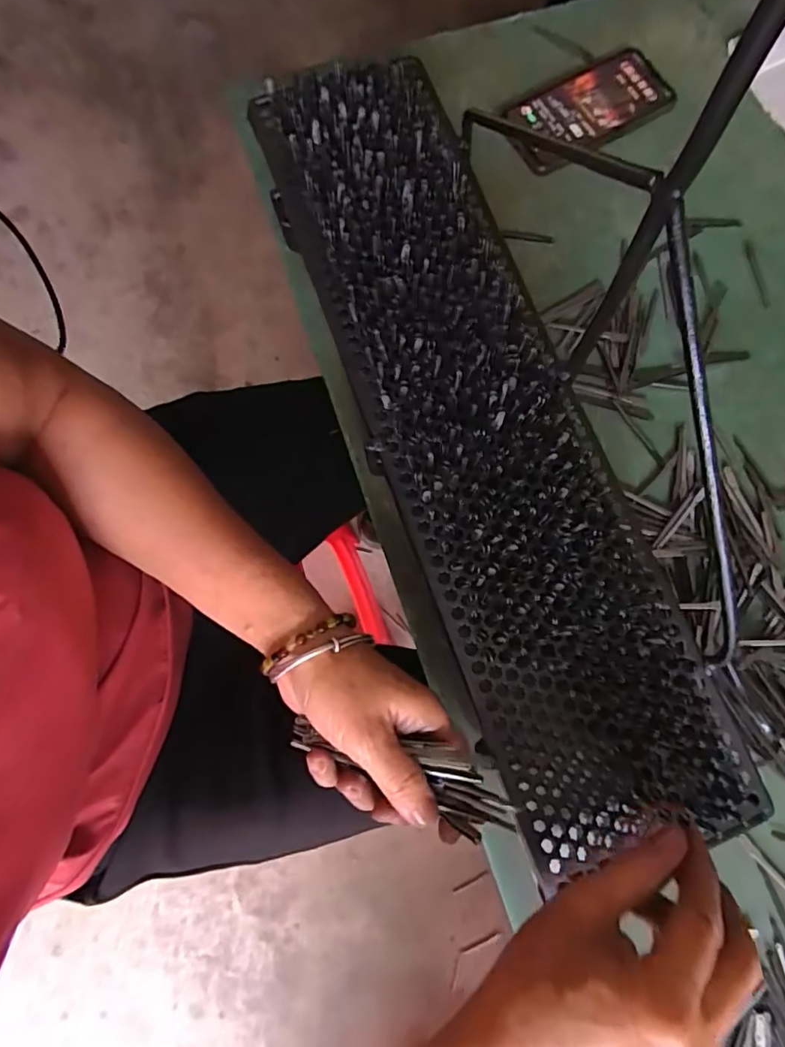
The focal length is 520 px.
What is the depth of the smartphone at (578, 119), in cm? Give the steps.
Edges: (513, 147), (658, 72)
True span parallel to the image plane: about 15.0 cm
Span in pixels = sqrt((658 - 513)^2 + (147 - 72)^2) = 163 px
Distance from the camera = focal length * true span / span in pixels = 520 * 15.0 / 163 = 47.9 cm
